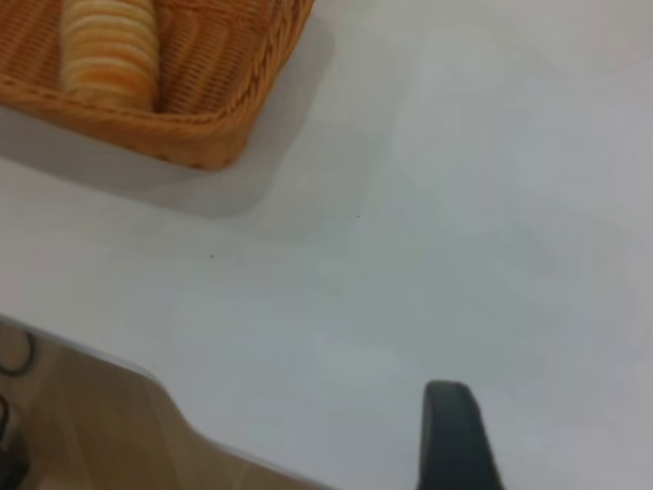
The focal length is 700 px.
1. Say the depth of the bread at (110, 41).
Options: 13 cm | 46 cm | 25 cm
46 cm
2. Is the spot at (181, 152) or the spot at (123, 391) the nearer one?
Options: the spot at (123, 391) | the spot at (181, 152)
the spot at (181, 152)
3. Which object, the basket at (217, 138) or the spot at (290, 170), has more distance to the camera?
Options: the spot at (290, 170) | the basket at (217, 138)
the spot at (290, 170)
4. What's the camera depth reading for the spot at (381, 337)?
Options: 22 cm | 44 cm
44 cm
5. Tell me the distance from the viewpoint to the spot at (590, 16).
Options: 83 cm | 58 cm
58 cm
6. What is the Euclidean distance between the bread at (110, 41) and the basket at (217, 138)?
Options: 1 cm | 11 cm | 5 cm | 3 cm
11 cm
